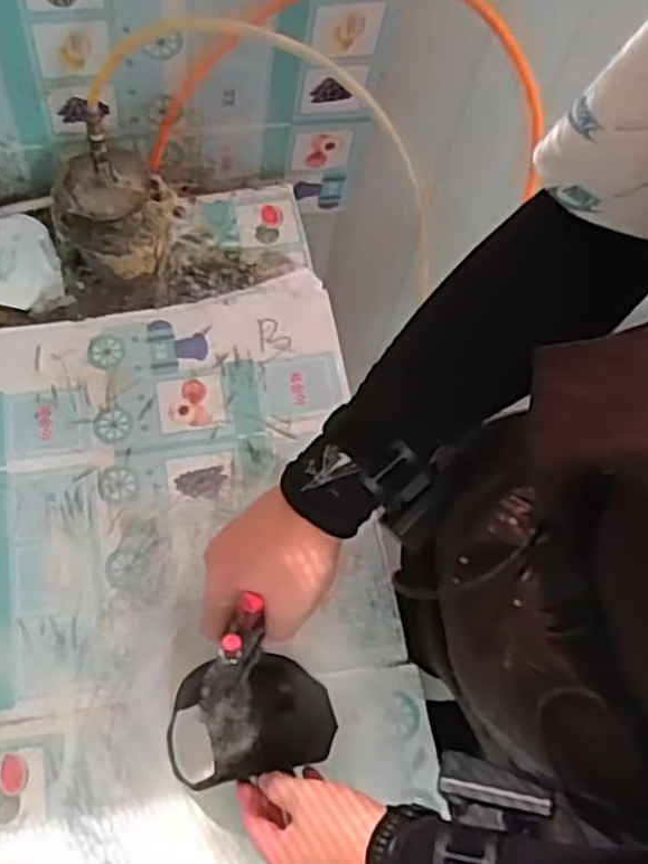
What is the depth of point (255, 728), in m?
0.62
